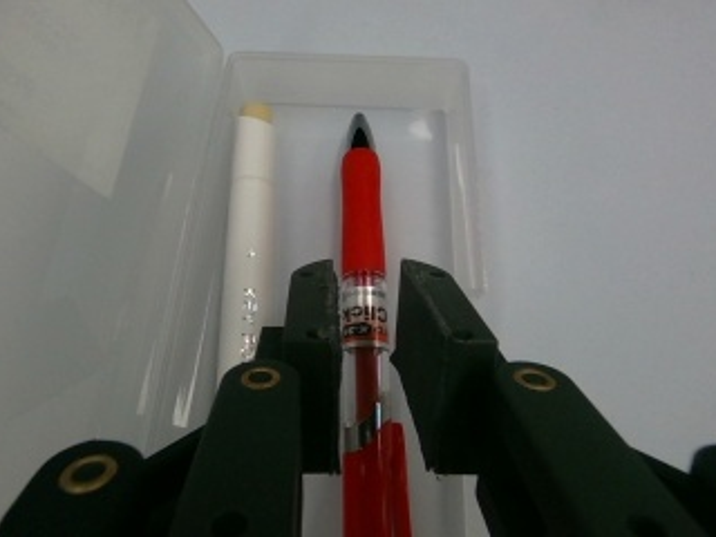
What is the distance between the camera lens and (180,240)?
13.9 cm

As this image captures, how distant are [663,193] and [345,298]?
112 millimetres

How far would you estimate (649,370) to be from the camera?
13.0cm

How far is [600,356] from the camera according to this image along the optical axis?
13.1 cm

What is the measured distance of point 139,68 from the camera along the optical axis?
11.5 cm

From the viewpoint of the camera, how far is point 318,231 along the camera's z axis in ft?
0.47

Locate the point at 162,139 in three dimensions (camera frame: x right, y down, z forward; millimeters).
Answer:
(-51, -34, 124)

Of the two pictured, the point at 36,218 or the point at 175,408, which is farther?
the point at 175,408

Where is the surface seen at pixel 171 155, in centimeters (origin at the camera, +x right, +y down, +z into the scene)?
(-5.1, -3.1, 12.8)

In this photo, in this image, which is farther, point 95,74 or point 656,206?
point 656,206

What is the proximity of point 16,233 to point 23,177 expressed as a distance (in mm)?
10

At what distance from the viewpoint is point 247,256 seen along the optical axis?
0.12 m

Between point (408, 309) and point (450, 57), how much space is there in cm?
11.8

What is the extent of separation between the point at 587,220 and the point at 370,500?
10.6 cm

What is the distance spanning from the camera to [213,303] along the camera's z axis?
0.13m

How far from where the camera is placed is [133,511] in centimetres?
5.1

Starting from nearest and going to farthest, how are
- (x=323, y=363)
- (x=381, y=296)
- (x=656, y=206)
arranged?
(x=323, y=363), (x=381, y=296), (x=656, y=206)
